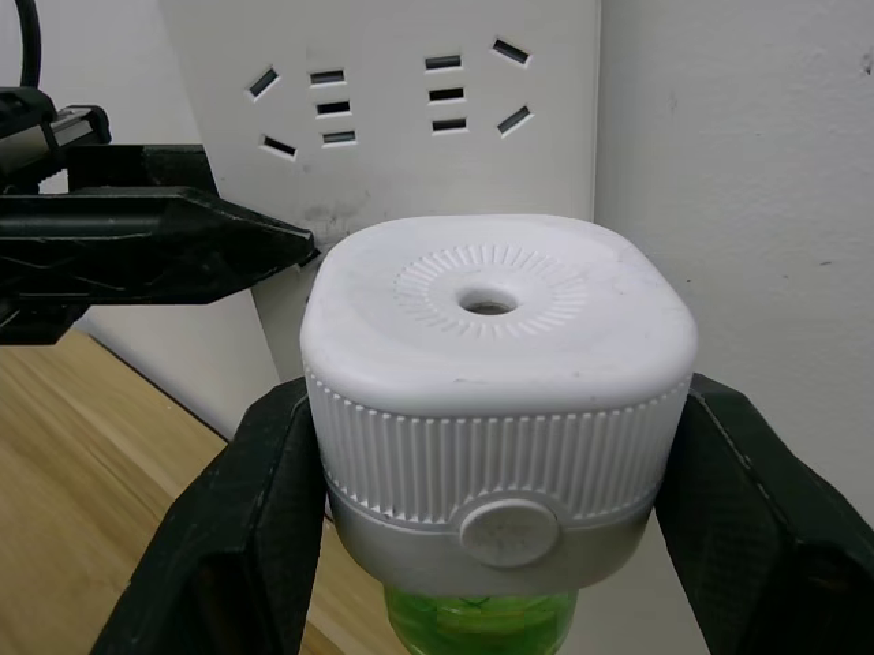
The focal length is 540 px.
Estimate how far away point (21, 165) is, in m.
0.134
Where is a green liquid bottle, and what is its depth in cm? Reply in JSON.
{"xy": [478, 621], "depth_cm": 9.1}
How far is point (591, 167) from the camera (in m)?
0.128
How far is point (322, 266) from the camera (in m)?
0.091
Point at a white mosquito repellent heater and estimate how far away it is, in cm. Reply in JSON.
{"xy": [492, 370], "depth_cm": 6.3}
